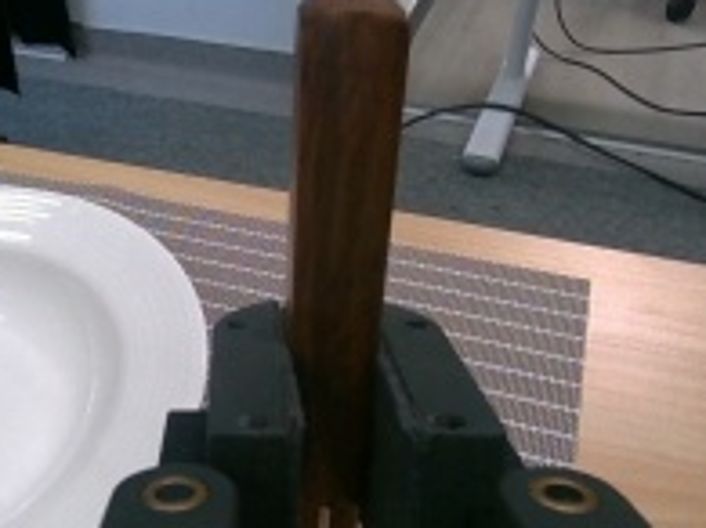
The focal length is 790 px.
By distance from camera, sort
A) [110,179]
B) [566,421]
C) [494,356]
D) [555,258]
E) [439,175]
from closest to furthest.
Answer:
[566,421]
[494,356]
[555,258]
[110,179]
[439,175]

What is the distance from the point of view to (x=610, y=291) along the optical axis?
34.6cm

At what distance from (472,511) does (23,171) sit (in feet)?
1.24

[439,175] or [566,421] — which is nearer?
[566,421]

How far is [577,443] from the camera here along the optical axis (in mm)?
280

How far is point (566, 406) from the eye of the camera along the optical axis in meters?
0.29

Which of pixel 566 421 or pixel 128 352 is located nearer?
pixel 128 352

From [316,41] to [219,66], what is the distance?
1.94 m

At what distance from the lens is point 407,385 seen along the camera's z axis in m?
0.08

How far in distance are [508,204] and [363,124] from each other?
1.52 m

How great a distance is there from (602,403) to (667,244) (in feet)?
4.26

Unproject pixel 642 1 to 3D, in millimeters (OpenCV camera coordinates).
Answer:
(789, -720, 2352)

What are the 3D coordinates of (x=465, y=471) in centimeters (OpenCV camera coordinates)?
(1.0, 2.0, 7.5)

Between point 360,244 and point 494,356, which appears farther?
point 494,356

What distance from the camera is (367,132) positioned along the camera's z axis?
7.9cm

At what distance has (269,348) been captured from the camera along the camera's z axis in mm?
91

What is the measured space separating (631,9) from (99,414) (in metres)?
2.33

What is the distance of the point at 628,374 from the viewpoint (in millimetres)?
308

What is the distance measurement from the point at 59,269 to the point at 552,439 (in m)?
0.19

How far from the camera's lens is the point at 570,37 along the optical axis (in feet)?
7.05

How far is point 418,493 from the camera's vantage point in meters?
0.07

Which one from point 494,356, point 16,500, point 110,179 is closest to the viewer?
point 16,500

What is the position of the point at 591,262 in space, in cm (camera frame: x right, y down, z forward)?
(10.3, 0.0, 36.1)
